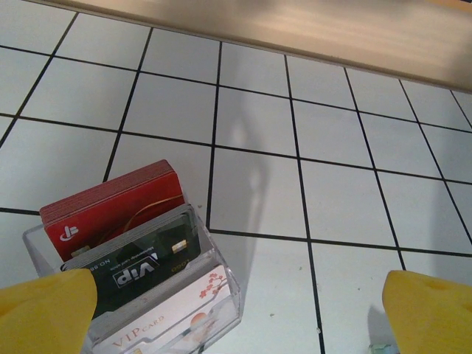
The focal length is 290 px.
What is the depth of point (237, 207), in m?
0.287
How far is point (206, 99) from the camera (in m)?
0.358
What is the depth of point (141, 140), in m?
0.305
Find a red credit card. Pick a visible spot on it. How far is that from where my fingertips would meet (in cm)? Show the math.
Where the fingertips would meet: pixel (238, 284), depth ≈ 9.4 cm
Red credit card: pixel (92, 217), depth ≈ 17.9 cm
Ahead = object depth - fingertip depth = 17.9 - 9.4 = 8.5 cm
Right of the fingertips ≈ -8.9 cm
Down from the fingertips ≈ -1.0 cm
Straight-line distance = √(ahead² + right² + down²) = √(8.5² + (-8.9)² + (-1.0)²) = 12.3 cm
